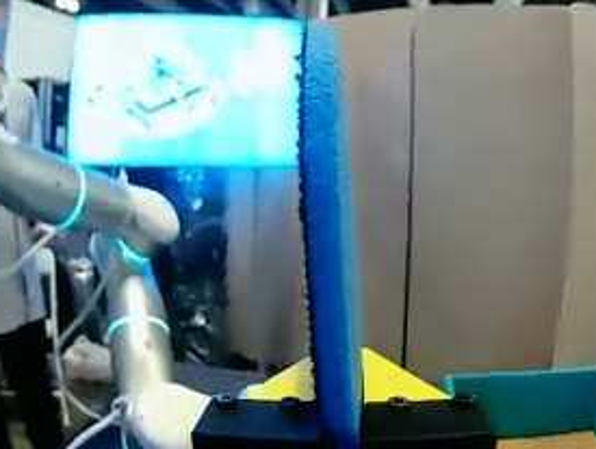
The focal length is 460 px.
How far off is the surface at 33,46 from whoever took this picture? No need to be exact. Don't use digits.
two hundred eighty-nine centimetres
In this picture, how far from the camera is the surface at 402,1? No need to be exact. Don't use digits.
six hundred three centimetres
What's the depth of the surface at 250,174 in this frame? No need to be exact. Don't use digits.
two hundred twelve centimetres
dist the surface at 545,150 to the surface at 250,174? No need to be exact. Don't use digits.
one hundred thirty centimetres
what depth is the surface at 356,109 at
No need to be exact. Don't use digits.
one hundred ninety-five centimetres
